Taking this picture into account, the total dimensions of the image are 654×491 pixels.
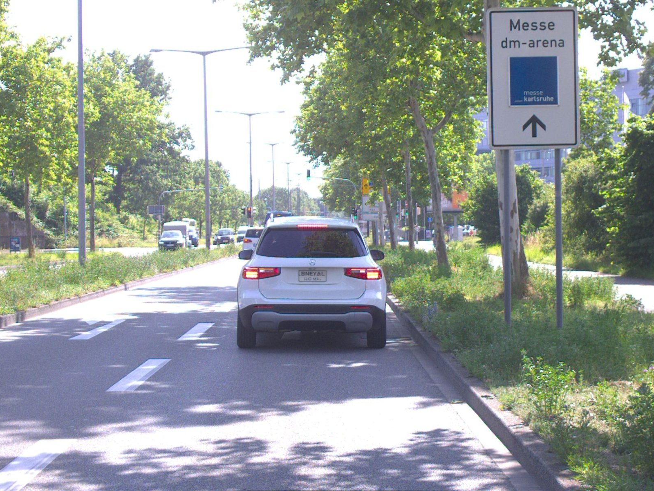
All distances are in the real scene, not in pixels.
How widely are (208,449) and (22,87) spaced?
46350 millimetres

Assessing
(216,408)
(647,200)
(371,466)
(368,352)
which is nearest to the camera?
(371,466)

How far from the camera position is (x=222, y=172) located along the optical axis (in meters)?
68.0

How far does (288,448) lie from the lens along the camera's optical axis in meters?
9.58

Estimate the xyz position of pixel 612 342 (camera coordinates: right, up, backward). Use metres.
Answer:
(2.76, -0.93, -13.55)

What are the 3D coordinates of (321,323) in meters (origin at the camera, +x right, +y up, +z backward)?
(-0.07, -0.90, -16.11)

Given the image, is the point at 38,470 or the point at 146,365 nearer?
the point at 38,470

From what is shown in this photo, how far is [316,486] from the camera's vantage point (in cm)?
819

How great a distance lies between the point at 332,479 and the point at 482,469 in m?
0.96

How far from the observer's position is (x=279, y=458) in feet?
29.8

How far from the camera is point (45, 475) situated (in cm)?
853

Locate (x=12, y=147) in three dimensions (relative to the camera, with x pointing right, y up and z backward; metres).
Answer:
(-13.33, 4.14, -59.40)

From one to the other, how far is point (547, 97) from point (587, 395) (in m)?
6.60

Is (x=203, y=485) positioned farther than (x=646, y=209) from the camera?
No

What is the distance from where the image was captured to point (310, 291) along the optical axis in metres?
16.2

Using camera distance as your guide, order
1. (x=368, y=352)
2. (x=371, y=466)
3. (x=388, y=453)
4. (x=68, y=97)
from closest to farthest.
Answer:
(x=371, y=466), (x=388, y=453), (x=368, y=352), (x=68, y=97)

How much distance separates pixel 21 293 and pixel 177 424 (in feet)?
43.8

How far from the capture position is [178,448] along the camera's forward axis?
941 cm

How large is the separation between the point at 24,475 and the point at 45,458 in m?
0.72

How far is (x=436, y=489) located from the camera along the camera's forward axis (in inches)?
312

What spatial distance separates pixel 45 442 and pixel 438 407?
3.46m

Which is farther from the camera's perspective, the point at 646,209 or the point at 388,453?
the point at 646,209

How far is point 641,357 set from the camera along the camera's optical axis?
13.8 m
